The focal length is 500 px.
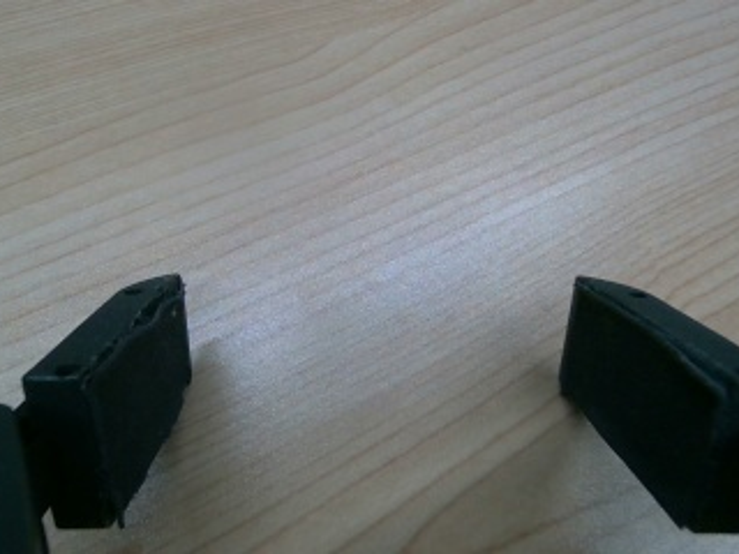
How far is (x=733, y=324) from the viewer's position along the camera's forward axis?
0.116 metres

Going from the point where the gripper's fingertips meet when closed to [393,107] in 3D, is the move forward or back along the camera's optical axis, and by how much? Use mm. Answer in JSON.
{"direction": "forward", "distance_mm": 27}

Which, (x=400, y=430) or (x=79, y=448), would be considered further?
(x=400, y=430)

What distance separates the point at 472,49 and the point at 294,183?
0.074 metres

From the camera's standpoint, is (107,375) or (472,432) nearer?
(107,375)

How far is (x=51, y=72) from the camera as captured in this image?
140 mm

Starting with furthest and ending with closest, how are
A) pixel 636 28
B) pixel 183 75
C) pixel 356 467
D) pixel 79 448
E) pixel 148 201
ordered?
pixel 636 28 > pixel 183 75 > pixel 148 201 > pixel 356 467 > pixel 79 448

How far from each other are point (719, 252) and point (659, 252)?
0.56 inches

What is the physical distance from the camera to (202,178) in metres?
0.125

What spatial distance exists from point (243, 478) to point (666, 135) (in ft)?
0.454

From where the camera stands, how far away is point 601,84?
15.1 centimetres

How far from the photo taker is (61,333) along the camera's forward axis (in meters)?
0.102

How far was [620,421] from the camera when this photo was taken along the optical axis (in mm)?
80

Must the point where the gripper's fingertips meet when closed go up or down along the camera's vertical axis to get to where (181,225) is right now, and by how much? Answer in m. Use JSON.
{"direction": "up", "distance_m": 0.020}

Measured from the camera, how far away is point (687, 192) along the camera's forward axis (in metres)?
0.133

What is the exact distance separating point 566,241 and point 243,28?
0.115 metres

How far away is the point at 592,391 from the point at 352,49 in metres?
0.118

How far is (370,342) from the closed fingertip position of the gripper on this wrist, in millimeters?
10

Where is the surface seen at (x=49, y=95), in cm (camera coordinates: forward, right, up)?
(13.5, -9.2, 5.2)

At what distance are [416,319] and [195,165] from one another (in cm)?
6.9

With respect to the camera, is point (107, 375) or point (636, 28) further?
point (636, 28)

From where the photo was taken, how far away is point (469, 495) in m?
0.094

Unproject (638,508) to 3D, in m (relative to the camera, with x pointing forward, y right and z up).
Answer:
(0.095, 0.049, -0.042)

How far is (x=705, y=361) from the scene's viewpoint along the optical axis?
0.066 m

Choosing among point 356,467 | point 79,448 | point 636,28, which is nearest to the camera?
point 79,448

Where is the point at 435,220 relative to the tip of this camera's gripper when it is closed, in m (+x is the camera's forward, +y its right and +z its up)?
(0.010, 0.016, 0.021)

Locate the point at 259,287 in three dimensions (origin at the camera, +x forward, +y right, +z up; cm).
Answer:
(11.1, -2.5, -0.2)
